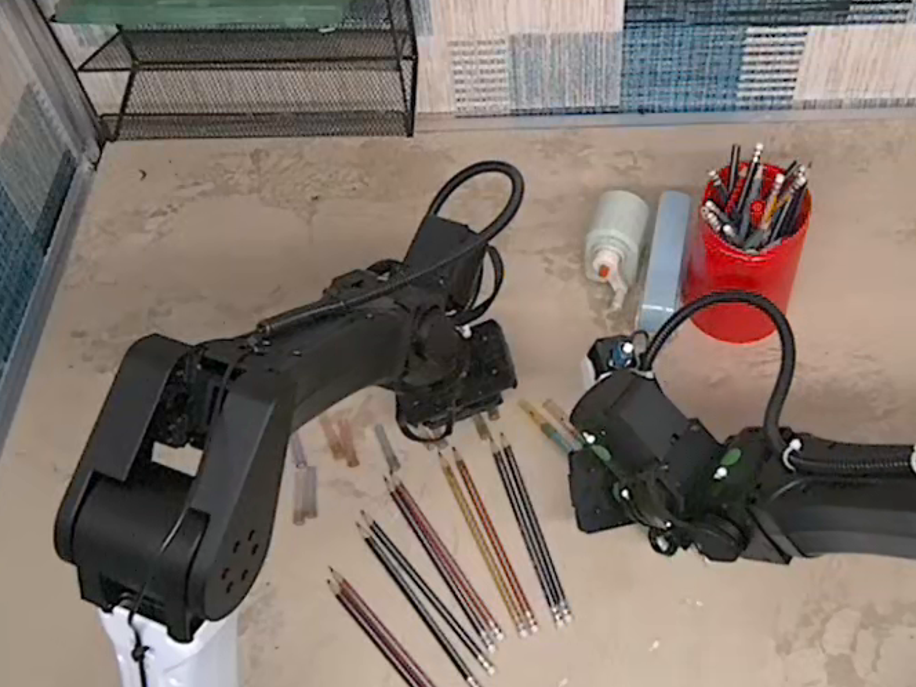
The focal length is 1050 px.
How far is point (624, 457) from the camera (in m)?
0.726
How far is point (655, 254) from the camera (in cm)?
103.8
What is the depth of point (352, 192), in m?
1.174
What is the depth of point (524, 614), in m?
0.870
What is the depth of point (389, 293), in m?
0.708
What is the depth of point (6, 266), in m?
1.093
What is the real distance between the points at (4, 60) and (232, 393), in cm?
72.5
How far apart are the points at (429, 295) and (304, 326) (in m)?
0.125
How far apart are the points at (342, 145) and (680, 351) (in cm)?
47.1
